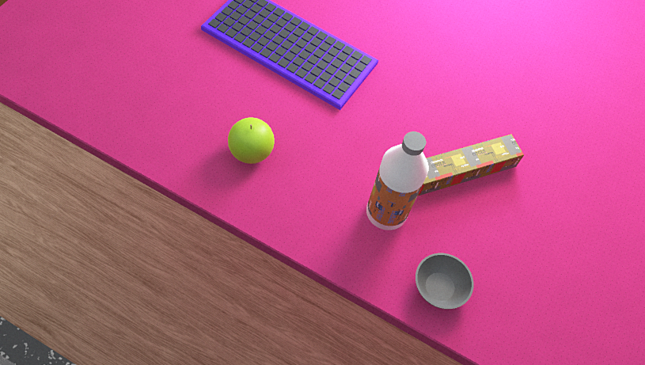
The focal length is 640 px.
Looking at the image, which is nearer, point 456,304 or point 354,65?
point 456,304

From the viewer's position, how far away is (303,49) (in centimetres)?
115.4

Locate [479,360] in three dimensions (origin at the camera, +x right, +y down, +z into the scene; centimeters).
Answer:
(22.5, 25.4, 91.6)

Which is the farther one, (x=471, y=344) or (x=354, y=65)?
(x=354, y=65)

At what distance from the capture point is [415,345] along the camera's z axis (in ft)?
5.188

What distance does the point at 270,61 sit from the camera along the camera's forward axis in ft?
3.717

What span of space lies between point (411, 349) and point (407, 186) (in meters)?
0.806

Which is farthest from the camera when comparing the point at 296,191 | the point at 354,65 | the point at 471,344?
the point at 354,65

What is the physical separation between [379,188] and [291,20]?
0.424 metres

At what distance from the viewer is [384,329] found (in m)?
1.594

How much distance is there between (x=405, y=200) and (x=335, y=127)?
23.0 cm

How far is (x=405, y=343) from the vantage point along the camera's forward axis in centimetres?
158.2

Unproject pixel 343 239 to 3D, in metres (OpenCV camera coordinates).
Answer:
(0.033, 0.088, 0.990)

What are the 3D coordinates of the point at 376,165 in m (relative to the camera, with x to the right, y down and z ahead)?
(0.089, -0.028, 1.063)

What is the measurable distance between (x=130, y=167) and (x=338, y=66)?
0.399m

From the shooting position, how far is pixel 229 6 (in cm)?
118.4

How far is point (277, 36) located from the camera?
116.0 cm

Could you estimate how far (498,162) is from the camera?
104.3 cm

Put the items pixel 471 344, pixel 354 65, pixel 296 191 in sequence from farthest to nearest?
pixel 354 65, pixel 296 191, pixel 471 344

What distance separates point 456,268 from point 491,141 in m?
0.232

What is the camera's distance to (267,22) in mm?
1174

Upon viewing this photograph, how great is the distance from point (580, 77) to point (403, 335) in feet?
2.462

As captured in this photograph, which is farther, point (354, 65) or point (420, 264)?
point (354, 65)
